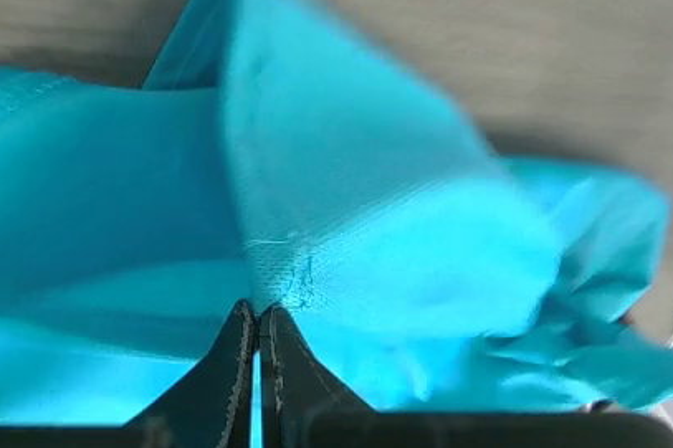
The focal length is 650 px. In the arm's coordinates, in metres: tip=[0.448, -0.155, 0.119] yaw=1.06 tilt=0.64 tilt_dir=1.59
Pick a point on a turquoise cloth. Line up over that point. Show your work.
Turquoise cloth: at (30, 248)
Going straight down, the gripper lands at: (120, 170)
Gap right in the picture ≈ -0.032 m
Gap up in the picture ≈ -0.021 m
Picture right, in the arm's axes = (cos(yaw), sin(yaw)) = (cos(1.06), sin(1.06)) = (0.489, 0.872)
Picture up, in the arm's axes = (-sin(yaw), cos(yaw)) = (-0.872, 0.489)
Move = gap right × picture right + gap up × picture up = -0.032 × (0.489, 0.872) + (-0.021) × (-0.872, 0.489) = (0.003, -0.038) m
Goal = tip + move = (0.448, -0.155) + (0.003, -0.038) = (0.451, -0.193) m
Distance to move = √(0.003² + (-0.038)²) = 0.038 m
Already lined up (within 0.02 m)? 0.038 ≥ 0.02, so no
